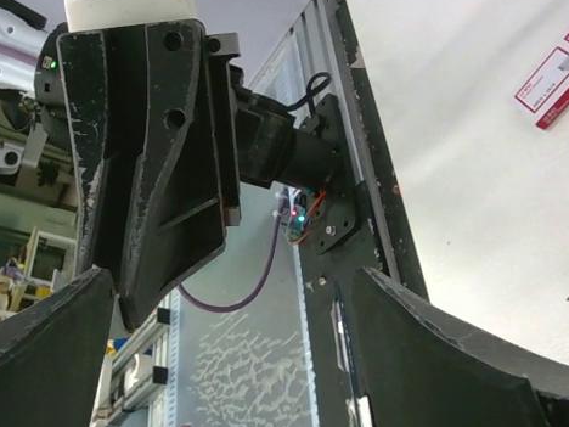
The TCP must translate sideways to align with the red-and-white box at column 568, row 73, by 22.6 centimeters right.
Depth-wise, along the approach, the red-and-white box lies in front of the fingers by 21.6 centimeters.
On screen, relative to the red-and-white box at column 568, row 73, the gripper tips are lower.
